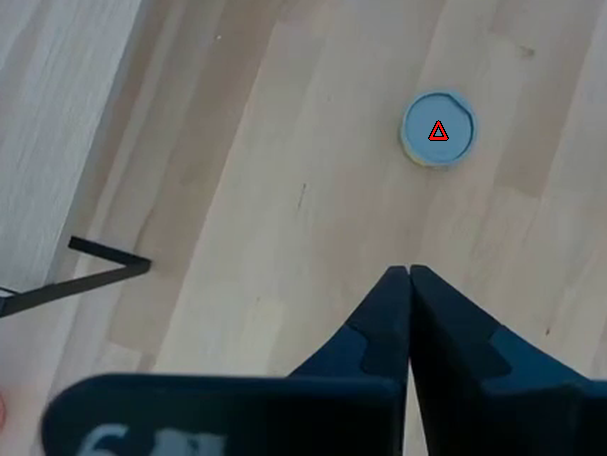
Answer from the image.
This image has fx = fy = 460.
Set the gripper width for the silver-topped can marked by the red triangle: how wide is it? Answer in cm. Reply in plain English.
Close to 6.7 cm.
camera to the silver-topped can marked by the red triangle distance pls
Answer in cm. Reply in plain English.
Approximately 39.6 cm.
